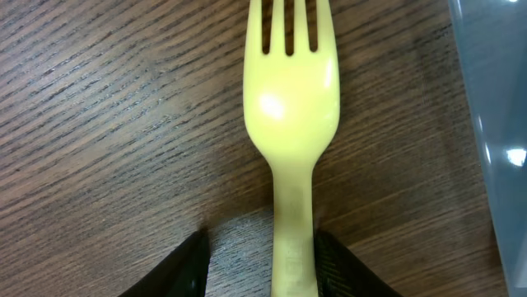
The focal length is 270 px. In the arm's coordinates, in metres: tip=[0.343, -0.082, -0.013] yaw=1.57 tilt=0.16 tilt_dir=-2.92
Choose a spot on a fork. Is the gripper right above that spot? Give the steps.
Fork: pixel (291, 93)
Where the gripper would land: (261, 242)
Gap right in the image ≈ 0.008 m
Gap up in the image ≈ 0.053 m
Image right, in the arm's axes = (cos(yaw), sin(yaw)) = (cos(1.57), sin(1.57)) = (0.001, 1.000)
Image up, in the arm's axes = (-sin(yaw), cos(yaw)) = (-1.000, 0.001)
Move = gap right × image right + gap up × image up = 0.008 × (0.001, 1.000) + 0.053 × (-1.000, 0.001) = (-0.053, 0.008) m
Goal = tip + move = (0.343, -0.082) + (-0.053, 0.008) = (0.290, -0.074) m
Length of the move = √((-0.053)² + 0.008²) = 0.054 m
Lined up (within 0.02 m)? 0.054 ≥ 0.02, so no
